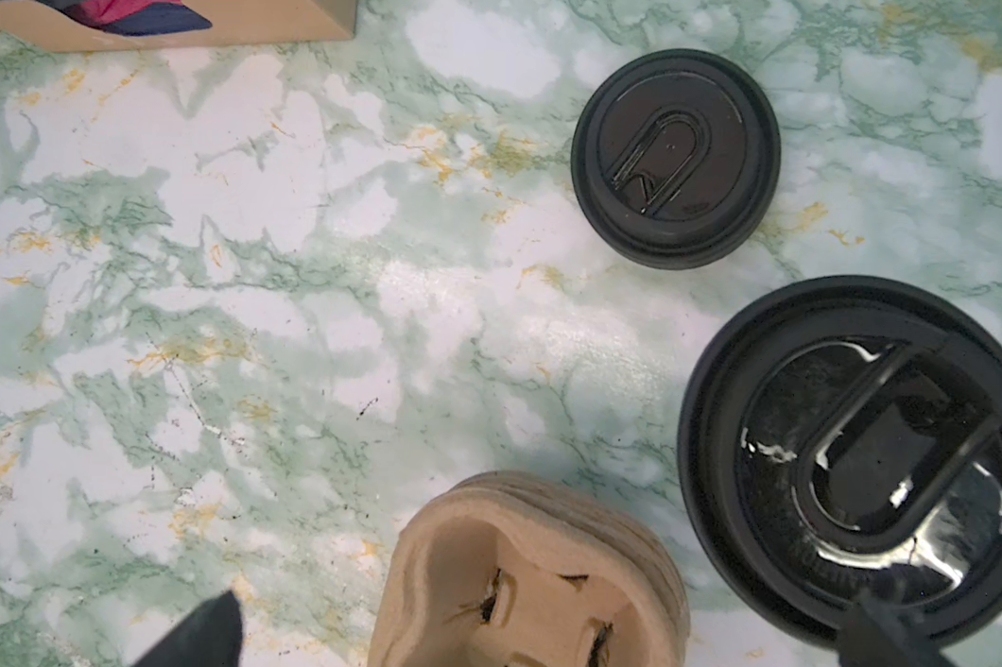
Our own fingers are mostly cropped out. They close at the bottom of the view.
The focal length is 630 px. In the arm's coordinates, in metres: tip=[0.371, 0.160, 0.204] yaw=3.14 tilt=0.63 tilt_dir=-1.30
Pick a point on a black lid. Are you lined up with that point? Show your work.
Black lid: at (865, 457)
Where the gripper would land if lowered vertically: (607, 462)
Offset right in the image ≈ 0.068 m
Offset up in the image ≈ 0.018 m
Image right, in the arm's axes = (cos(yaw), sin(yaw)) = (cos(3.14), sin(3.14)) = (-1.000, 0.002)
Image up, in the arm's axes = (-sin(yaw), cos(yaw)) = (-0.002, -1.000)
Move = offset right · image right + offset up · image up = 0.068 · (-1.000, 0.002) + 0.018 · (-0.002, -1.000) = (-0.068, -0.018) m
Goal = tip + move = (0.371, 0.160) + (-0.068, -0.018) = (0.303, 0.142) m
Distance to move = √((-0.068)² + (-0.018)²) = 0.070 m
Lined up (within 0.02 m)? 0.070 ≥ 0.02, so no
